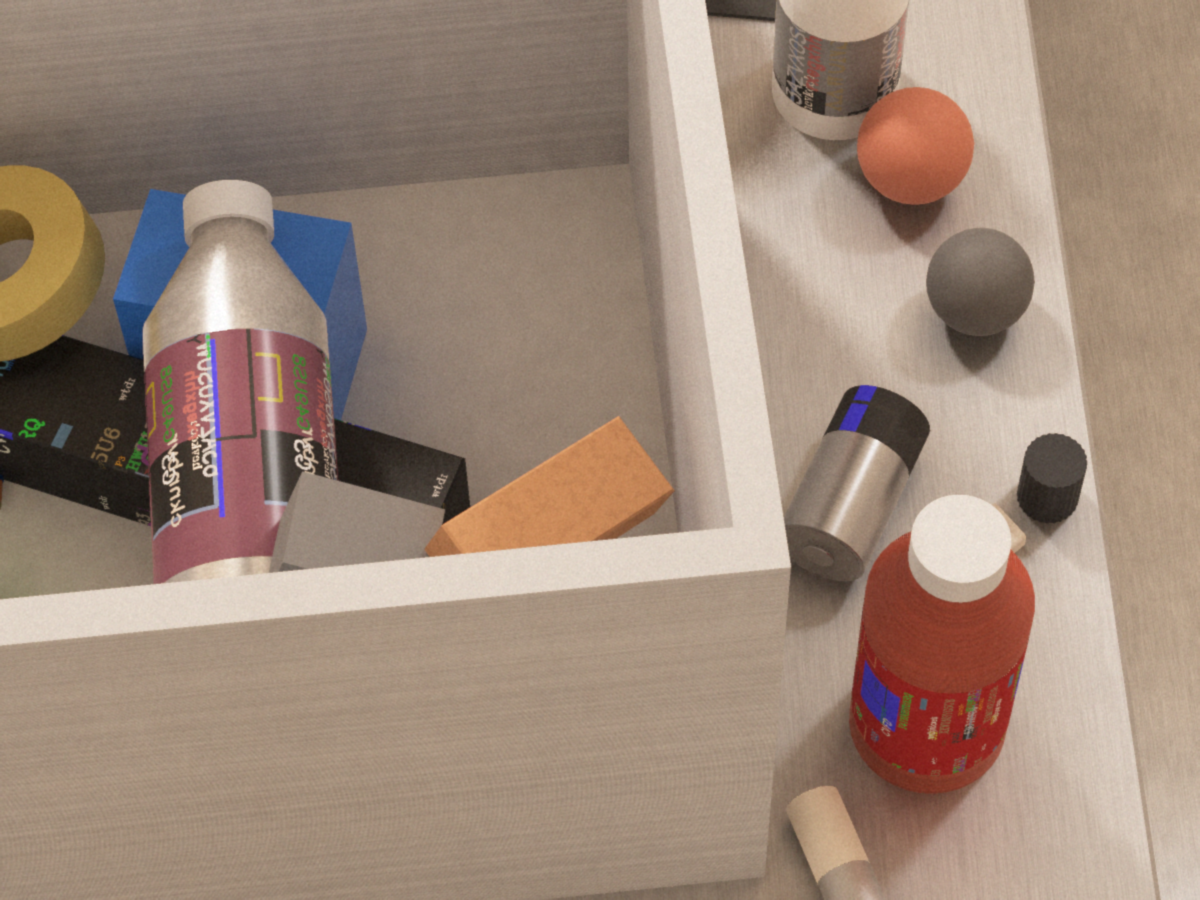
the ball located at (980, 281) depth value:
43.2 in
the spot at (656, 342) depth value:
43.4 in
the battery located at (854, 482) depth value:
41.8 in
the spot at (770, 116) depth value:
46.4 in
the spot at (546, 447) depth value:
43.5 in
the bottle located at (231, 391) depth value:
39.0 in
